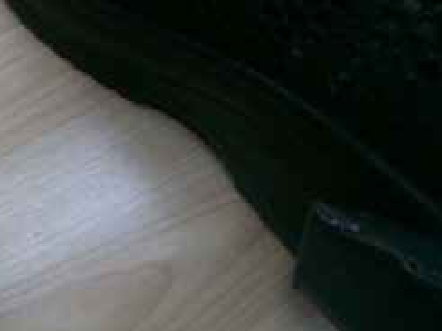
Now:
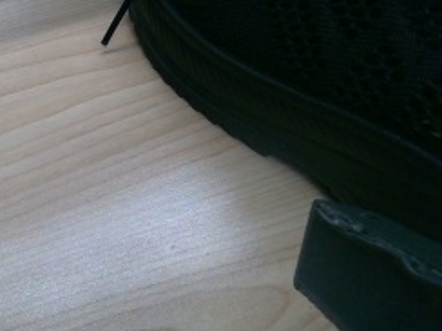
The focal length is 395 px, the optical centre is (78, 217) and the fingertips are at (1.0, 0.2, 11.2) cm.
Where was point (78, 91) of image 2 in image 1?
out of view
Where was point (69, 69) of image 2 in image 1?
out of view
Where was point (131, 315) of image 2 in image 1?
out of view
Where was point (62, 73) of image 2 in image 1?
out of view
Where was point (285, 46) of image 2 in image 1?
out of view
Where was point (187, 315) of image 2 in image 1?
[55, 314]
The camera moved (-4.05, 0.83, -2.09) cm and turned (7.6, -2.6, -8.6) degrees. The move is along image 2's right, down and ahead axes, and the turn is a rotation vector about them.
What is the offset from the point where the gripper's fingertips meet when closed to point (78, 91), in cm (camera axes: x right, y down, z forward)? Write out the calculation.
Match in image 1: out of view, so can't triangulate
Estimated depth ≈ 16.7 cm
Right of the camera = (x - centre x) · depth / focal length = (78 - 78) · 16.7 / 395 = 0.0 cm
Down from the camera = (y - centre y) · depth / focal length = (91 - 217) · 16.7 / 395 = -5.3 cm
From the fingertips = (right, down, depth) - fingertips = (0.0, -5.3, 16.7) - (1.0, 0.2, 11.2) = (-1.0, -5.5, 5.5) cm
If I closed now, would that point be between the fingertips? no
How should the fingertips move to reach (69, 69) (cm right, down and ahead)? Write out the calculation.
Match in image 1: out of view, so can't triangulate
Estimated depth ≈ 17.3 cm
Right of the camera = (x - centre x) · depth / focal length = (69 - 78) · 17.3 / 395 = -0.4 cm
Down from the camera = (y - centre y) · depth / focal length = (69 - 217) · 17.3 / 395 = -6.5 cm
From the fingertips = (right, down, depth) - fingertips = (-0.4, -6.5, 17.3) - (1.0, 0.2, 11.2) = (-1.4, -6.7, 6.1) cm
If I closed now, would that point be between the fingertips? no
